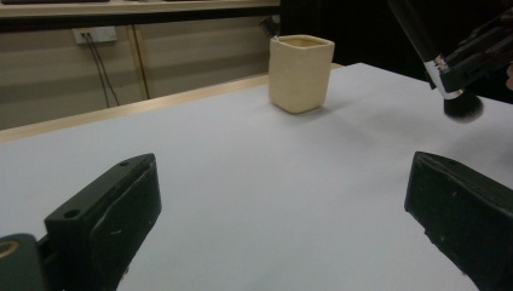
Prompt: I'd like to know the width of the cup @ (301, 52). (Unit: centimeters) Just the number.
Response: 9.5

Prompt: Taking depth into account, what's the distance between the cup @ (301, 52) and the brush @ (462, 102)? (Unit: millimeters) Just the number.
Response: 204

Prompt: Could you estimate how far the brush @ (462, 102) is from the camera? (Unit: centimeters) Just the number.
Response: 27.3

